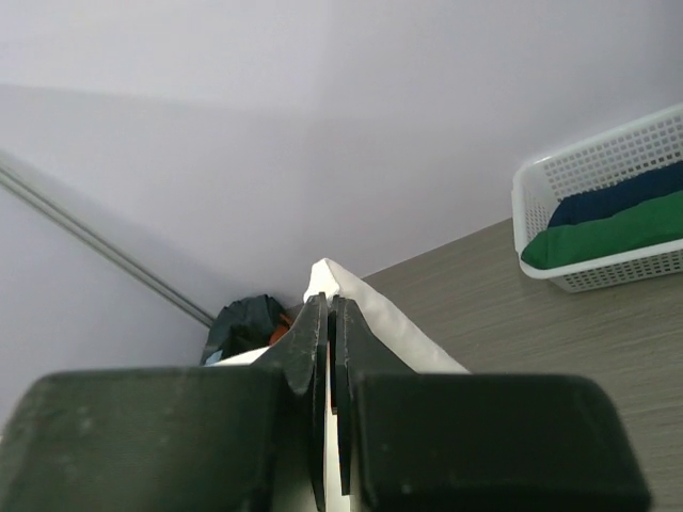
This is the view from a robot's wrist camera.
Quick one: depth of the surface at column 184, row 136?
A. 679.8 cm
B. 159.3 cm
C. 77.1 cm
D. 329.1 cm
C. 77.1 cm
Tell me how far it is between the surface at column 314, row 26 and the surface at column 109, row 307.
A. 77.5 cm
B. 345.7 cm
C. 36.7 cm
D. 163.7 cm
A. 77.5 cm
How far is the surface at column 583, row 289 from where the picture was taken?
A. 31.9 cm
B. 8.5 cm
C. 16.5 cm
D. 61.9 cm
D. 61.9 cm
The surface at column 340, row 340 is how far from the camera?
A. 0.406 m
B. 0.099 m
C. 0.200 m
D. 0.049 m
B. 0.099 m
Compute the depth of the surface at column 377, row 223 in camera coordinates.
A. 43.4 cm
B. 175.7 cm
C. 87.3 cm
C. 87.3 cm
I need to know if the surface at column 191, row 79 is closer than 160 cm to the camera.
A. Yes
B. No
A. Yes
